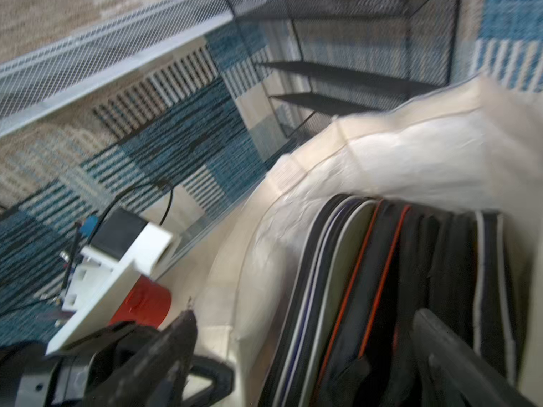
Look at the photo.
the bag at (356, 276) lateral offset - 1.9 inches to the right
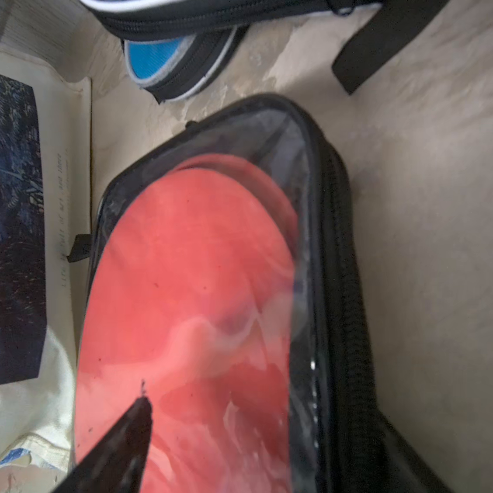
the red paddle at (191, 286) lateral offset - 1.0 inches to the left
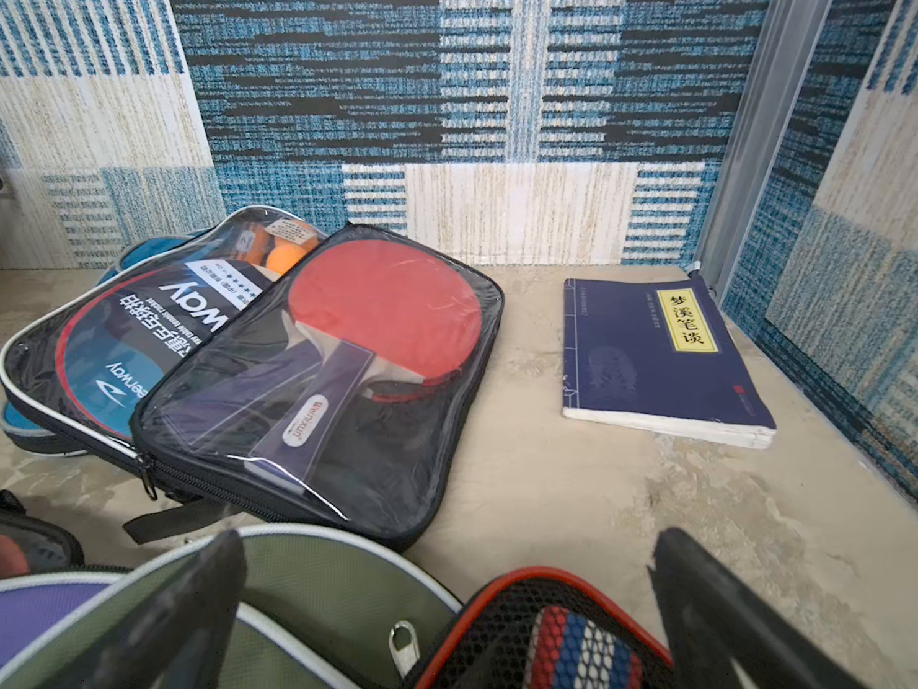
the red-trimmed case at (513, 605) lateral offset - 0.8 inches to the right
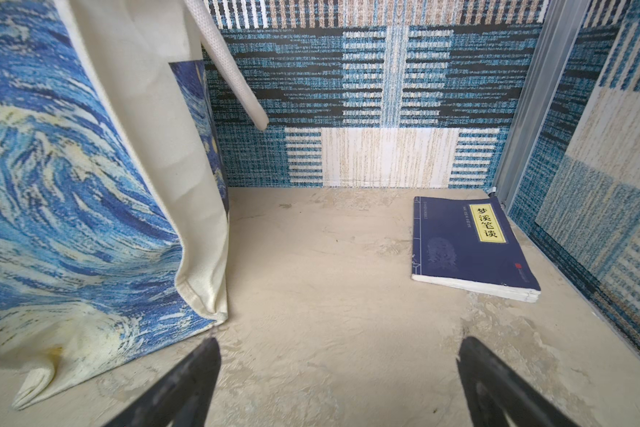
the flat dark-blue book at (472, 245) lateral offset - 6.6 inches to the right
